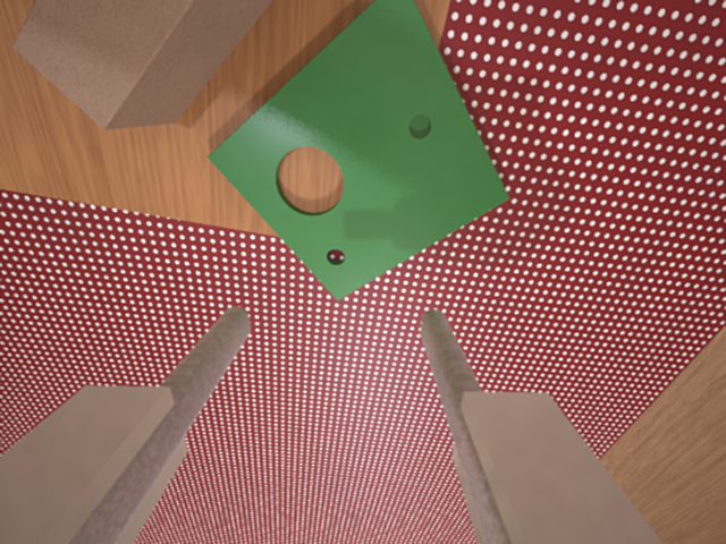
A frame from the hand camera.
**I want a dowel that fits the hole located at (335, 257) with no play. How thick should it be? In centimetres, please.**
1.6

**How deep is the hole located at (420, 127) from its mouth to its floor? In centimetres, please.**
0.4

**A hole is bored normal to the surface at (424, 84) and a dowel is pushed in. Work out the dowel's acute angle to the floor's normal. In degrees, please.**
0

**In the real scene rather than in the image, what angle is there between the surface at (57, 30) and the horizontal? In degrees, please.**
0

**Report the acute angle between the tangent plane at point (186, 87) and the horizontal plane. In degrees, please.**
90

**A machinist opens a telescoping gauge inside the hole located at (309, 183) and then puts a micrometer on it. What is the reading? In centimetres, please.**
5.2

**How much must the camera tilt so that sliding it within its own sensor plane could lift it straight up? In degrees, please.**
61

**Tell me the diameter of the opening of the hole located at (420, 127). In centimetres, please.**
1.5

